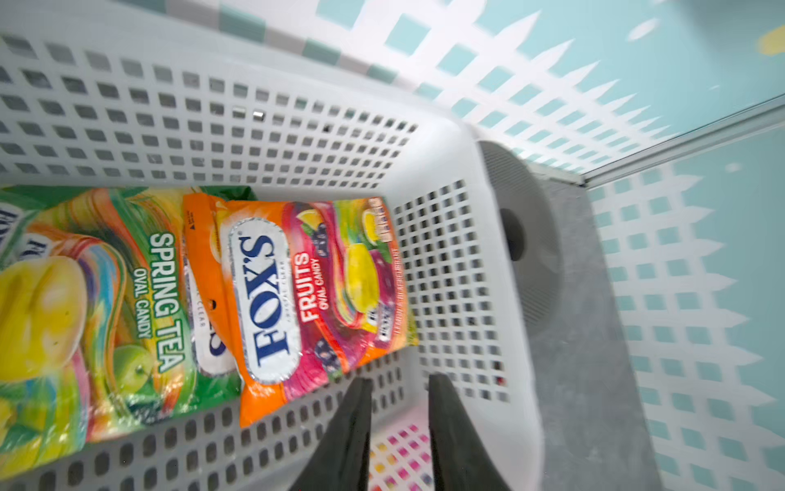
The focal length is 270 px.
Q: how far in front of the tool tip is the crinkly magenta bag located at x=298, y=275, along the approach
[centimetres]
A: 10.2 cm
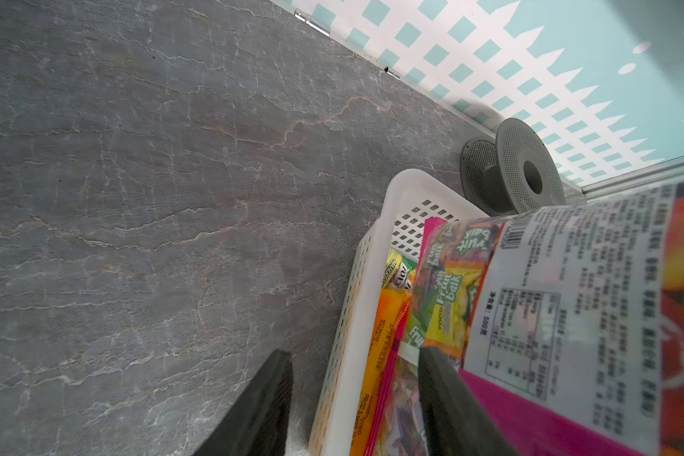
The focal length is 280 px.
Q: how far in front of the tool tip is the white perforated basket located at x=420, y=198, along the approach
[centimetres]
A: 16.7 cm
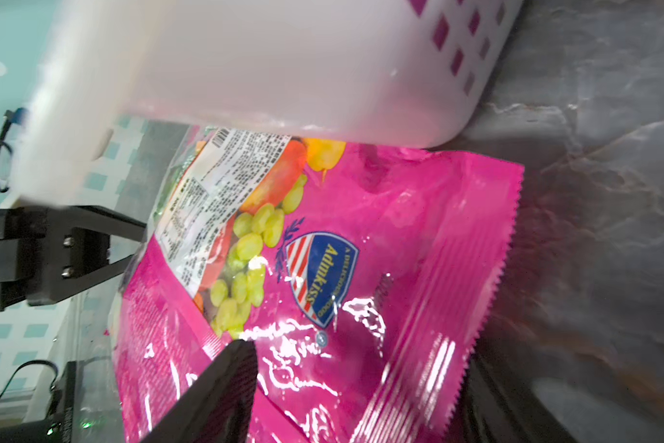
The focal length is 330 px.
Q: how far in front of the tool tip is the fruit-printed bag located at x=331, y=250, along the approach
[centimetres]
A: 2.7 cm
